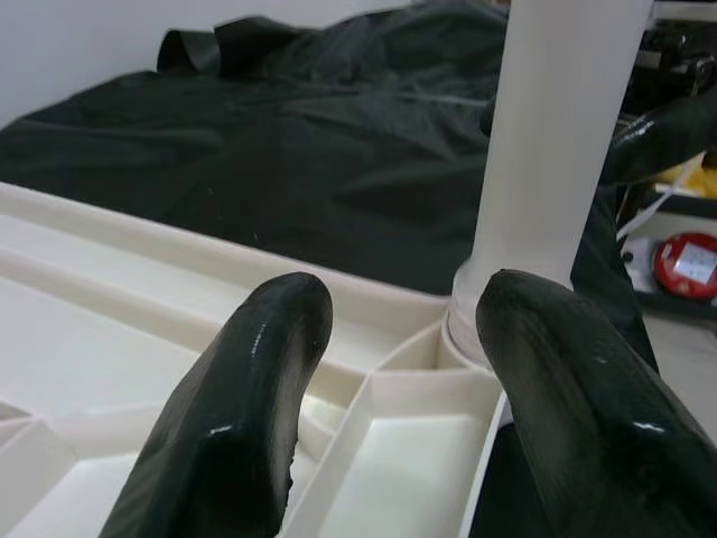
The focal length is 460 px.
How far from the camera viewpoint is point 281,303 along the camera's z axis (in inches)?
3.11

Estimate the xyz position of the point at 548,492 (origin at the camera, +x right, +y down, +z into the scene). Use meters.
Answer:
(0.029, 0.035, 0.071)

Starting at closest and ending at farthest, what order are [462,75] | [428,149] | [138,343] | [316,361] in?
[316,361] → [138,343] → [428,149] → [462,75]

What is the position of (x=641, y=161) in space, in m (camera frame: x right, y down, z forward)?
(0.123, -0.047, 0.200)

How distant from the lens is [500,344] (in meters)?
0.088

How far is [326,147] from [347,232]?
6.26 inches

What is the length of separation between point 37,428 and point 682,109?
1.060 ft

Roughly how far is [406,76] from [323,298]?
1.938ft

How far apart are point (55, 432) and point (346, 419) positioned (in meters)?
0.135

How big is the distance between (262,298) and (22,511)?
179 millimetres

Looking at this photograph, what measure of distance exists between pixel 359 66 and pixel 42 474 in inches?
24.16

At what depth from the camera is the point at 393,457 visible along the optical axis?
7.05 inches

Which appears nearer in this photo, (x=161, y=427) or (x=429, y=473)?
(x=161, y=427)

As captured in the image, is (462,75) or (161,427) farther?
(462,75)

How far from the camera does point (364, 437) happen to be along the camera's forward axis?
0.615 feet

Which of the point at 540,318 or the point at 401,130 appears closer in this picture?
the point at 540,318

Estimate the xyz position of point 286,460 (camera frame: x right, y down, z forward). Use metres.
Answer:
(-0.011, 0.028, 0.068)

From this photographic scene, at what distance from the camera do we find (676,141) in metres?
0.201

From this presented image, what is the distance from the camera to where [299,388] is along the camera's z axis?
0.078m

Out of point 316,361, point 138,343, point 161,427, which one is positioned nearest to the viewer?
point 161,427

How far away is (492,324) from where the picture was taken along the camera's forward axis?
0.092 meters

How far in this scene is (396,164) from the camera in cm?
41.8

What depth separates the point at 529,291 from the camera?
82mm
